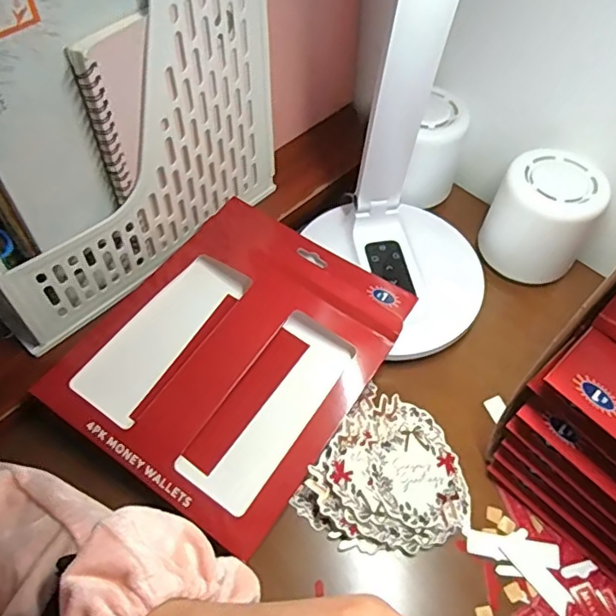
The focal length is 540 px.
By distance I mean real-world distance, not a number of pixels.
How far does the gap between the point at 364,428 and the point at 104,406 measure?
0.183m

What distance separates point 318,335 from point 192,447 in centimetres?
12.3

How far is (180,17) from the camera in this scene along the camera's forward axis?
1.096 feet

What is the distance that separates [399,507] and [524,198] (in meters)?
0.265

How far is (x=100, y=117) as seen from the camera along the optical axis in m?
0.333

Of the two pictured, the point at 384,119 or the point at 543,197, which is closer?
the point at 384,119

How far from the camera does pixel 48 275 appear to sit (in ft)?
1.253

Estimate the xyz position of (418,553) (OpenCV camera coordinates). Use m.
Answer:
(0.074, 0.165, 0.362)

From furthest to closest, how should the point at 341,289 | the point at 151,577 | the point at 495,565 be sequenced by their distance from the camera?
1. the point at 341,289
2. the point at 495,565
3. the point at 151,577

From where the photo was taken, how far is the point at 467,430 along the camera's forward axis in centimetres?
41.2

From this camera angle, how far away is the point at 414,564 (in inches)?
14.14

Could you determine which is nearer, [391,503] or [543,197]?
[391,503]

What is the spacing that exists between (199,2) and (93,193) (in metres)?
0.148

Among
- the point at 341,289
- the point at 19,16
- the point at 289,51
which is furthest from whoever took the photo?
the point at 289,51

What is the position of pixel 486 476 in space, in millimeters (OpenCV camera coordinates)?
(130, 122, 393)

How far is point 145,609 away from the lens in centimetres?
19.0

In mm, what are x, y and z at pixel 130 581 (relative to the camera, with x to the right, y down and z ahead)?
(-63, 97, 192)

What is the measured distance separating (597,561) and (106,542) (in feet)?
1.056

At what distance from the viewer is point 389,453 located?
1.244 ft

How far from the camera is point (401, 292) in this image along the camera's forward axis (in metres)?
0.445

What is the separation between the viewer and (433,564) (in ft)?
1.181

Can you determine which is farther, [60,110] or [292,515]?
[292,515]

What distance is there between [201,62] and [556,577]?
1.366 feet
